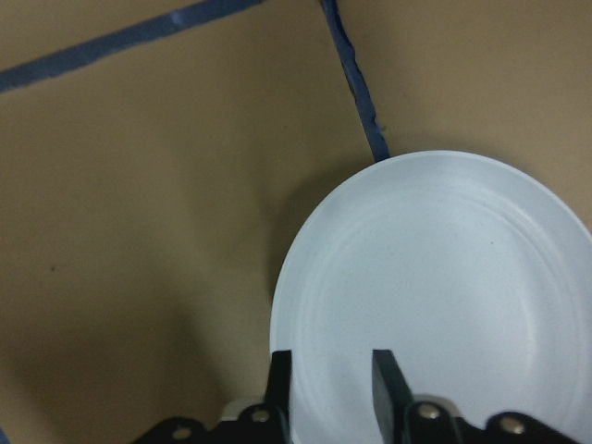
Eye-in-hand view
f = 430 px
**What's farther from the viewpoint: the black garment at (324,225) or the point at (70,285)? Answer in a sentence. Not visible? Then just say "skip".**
skip

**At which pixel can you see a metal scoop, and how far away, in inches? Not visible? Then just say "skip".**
skip

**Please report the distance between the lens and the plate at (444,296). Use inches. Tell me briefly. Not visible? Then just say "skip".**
Maybe 10.7 inches.

